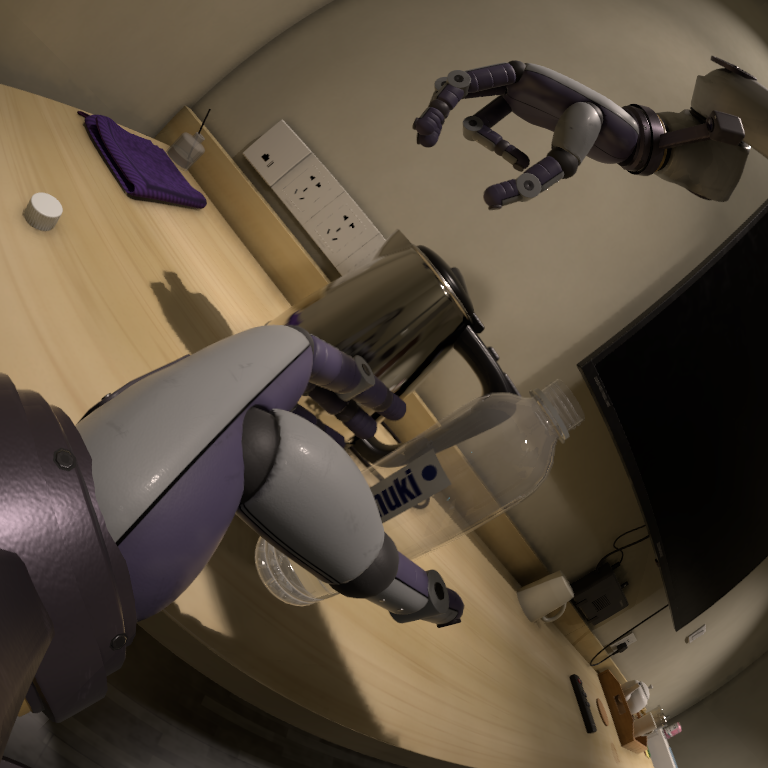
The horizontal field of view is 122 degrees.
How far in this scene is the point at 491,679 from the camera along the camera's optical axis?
0.312 meters

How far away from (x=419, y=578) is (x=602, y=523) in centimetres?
74.4

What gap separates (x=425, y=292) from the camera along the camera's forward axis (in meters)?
0.279

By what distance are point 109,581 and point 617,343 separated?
0.537 m

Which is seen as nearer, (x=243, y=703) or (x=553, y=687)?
(x=553, y=687)

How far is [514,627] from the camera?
482 millimetres

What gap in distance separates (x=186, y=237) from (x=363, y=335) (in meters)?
0.265

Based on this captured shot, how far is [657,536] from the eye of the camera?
51.6cm

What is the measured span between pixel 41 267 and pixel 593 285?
67.8cm

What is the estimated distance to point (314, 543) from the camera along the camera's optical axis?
0.082 meters

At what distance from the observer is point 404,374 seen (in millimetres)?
300

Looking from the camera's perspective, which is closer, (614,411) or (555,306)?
(614,411)

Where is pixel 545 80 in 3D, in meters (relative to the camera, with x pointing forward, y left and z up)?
(0.177, -0.117, 0.220)

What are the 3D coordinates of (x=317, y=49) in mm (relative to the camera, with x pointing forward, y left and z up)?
(420, 113, 570)

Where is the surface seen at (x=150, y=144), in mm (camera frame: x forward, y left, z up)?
(373, 347, 356)

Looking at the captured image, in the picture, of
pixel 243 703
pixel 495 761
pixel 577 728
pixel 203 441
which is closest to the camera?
pixel 203 441

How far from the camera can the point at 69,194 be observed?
19.6 centimetres

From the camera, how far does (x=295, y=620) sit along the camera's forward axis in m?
0.185

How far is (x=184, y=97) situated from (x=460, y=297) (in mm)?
609

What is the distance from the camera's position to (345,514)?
0.280 feet

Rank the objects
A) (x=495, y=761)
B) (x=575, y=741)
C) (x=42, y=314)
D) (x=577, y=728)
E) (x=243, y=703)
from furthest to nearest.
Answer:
(x=243, y=703)
(x=577, y=728)
(x=575, y=741)
(x=495, y=761)
(x=42, y=314)

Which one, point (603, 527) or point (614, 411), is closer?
point (614, 411)
